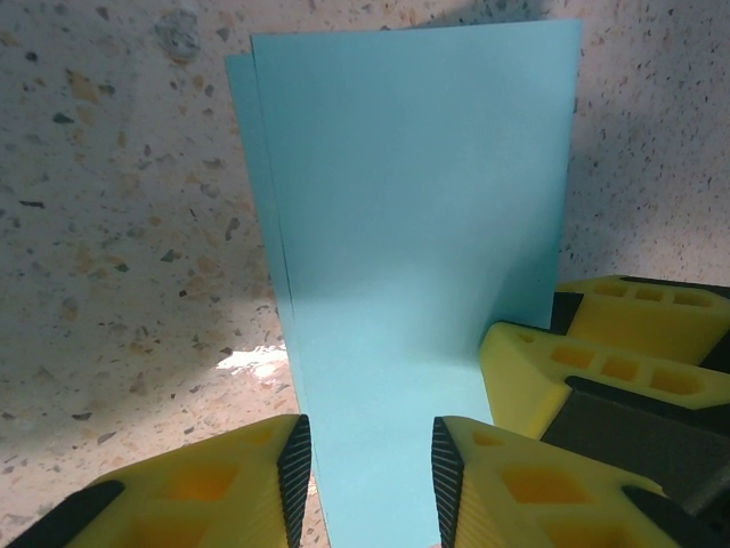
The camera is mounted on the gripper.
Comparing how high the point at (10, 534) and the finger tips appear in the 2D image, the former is lower.
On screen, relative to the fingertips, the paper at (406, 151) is higher.
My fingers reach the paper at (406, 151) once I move 0.8 cm to the right, 4.9 cm up and 4.7 cm forward.
